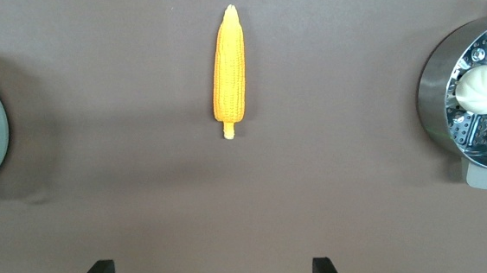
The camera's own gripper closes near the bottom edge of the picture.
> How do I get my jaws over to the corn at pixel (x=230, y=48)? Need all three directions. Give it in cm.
right 0.4 cm, then up 16.0 cm, then forward 37.0 cm
